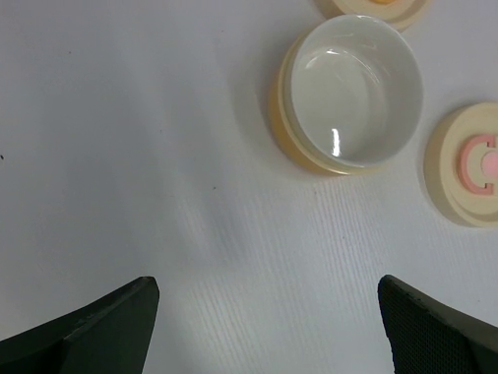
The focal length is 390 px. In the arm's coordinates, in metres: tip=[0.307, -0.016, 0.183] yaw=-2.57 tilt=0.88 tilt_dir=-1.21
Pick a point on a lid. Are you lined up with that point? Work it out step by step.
Lid: at (483, 155)
Spot straight below the gripper: (218, 258)
Gap right in the image ≈ 0.242 m
Gap up in the image ≈ 0.091 m
Image right, in the arm's axes = (cos(yaw), sin(yaw)) = (cos(-2.57), sin(-2.57)) = (-0.841, -0.541)
Image up, in the arm's axes = (-sin(yaw), cos(yaw)) = (0.541, -0.841)
Move = gap right · image right + gap up · image up = 0.242 · (-0.841, -0.541) + 0.091 · (0.541, -0.841) = (-0.154, -0.207) m
New position = tip + move = (0.307, -0.016) + (-0.154, -0.207) = (0.153, -0.223) m
Length of the move = √((-0.154)² + (-0.207)²) = 0.258 m
Lined up (within 0.02 m)? 0.258 ≥ 0.02, so no
